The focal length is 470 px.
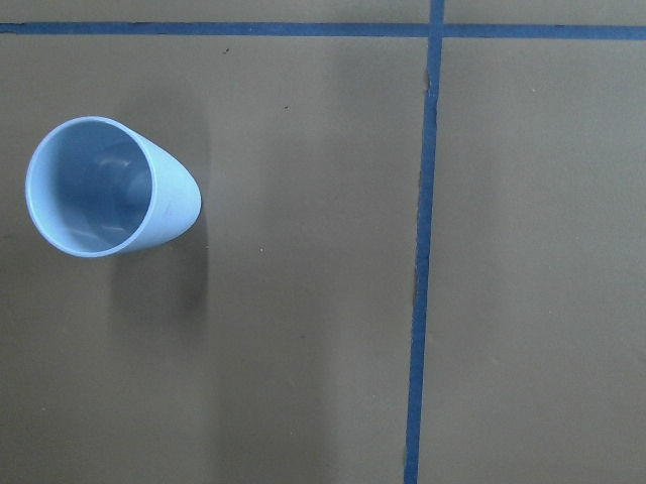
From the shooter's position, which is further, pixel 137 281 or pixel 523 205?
pixel 137 281

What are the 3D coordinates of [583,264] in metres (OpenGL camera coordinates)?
(0.189, -0.018, -0.339)

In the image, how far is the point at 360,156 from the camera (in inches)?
13.89

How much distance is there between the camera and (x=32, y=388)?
376 millimetres

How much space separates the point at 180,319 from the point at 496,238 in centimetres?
24.8

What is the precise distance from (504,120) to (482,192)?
55mm

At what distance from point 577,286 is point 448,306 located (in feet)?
0.306

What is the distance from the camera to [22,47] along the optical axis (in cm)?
37.7

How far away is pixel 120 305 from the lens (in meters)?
0.369

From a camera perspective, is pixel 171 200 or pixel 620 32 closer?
pixel 171 200

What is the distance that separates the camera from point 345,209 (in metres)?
0.354

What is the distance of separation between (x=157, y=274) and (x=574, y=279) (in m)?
0.314

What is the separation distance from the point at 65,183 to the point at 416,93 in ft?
0.820

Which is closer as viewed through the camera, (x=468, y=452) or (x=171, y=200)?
(x=171, y=200)

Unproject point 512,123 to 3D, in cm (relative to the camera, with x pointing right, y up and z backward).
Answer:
(13.8, 8.6, -34.3)

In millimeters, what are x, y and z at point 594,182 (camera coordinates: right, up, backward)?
(196, 42, -338)

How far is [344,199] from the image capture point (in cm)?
35.4

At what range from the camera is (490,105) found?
34.5cm

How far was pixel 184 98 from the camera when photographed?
0.365m

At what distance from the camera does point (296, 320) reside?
1.173ft

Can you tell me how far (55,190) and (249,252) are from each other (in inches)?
5.39
